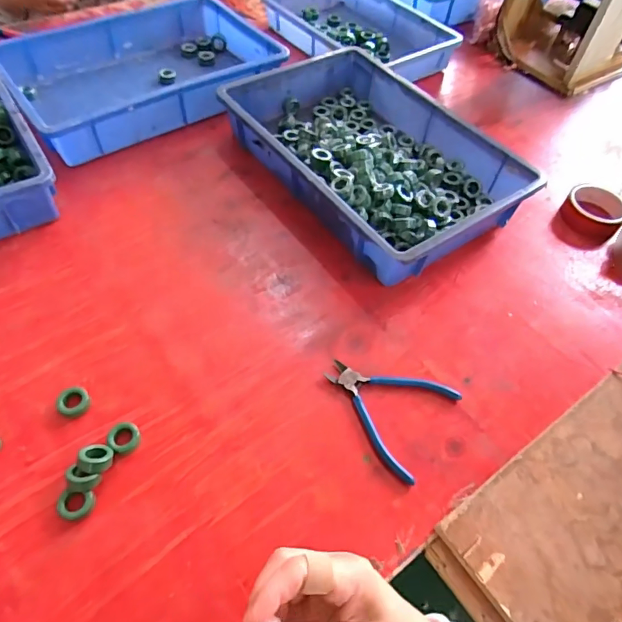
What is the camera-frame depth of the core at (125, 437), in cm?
46.8
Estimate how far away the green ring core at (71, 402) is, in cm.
48.8
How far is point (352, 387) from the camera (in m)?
0.51
